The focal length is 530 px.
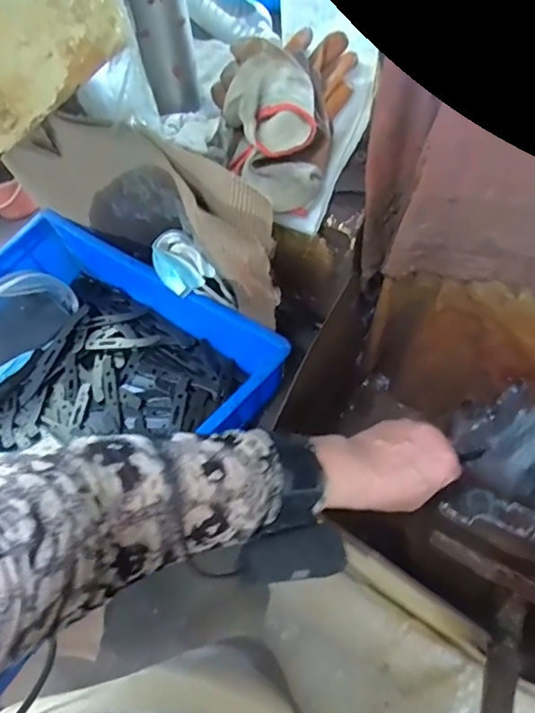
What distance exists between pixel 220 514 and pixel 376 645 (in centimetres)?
29.1

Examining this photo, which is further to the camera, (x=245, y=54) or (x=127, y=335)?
(x=127, y=335)

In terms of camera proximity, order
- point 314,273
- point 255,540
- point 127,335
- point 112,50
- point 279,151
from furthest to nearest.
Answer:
point 127,335, point 314,273, point 279,151, point 112,50, point 255,540

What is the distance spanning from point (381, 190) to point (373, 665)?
45.1cm

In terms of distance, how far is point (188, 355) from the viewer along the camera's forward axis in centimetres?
72.3

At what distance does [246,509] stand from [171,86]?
48.5 cm

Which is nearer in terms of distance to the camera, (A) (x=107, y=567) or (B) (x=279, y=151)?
(A) (x=107, y=567)

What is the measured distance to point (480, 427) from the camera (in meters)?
0.616

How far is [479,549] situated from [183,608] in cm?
92.8

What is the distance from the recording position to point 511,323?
1.481ft

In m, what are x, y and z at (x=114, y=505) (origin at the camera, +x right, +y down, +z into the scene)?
(-0.078, 0.076, 0.270)

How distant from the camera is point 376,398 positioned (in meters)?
0.675

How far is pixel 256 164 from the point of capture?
516 millimetres

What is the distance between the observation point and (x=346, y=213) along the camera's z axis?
1.749ft

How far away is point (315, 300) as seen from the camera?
0.618 meters

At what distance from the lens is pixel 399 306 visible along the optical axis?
20.87 inches

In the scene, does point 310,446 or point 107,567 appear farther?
point 310,446

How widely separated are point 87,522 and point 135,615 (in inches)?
39.48

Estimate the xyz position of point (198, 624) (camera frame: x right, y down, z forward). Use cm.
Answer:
(-15.5, 60.4, 119.2)

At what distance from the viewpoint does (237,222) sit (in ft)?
1.603

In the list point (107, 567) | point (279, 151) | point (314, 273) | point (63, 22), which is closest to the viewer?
point (107, 567)

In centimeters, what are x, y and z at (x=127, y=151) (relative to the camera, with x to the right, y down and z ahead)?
(-14.5, -21.2, 54.6)

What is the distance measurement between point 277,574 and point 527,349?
29.0cm
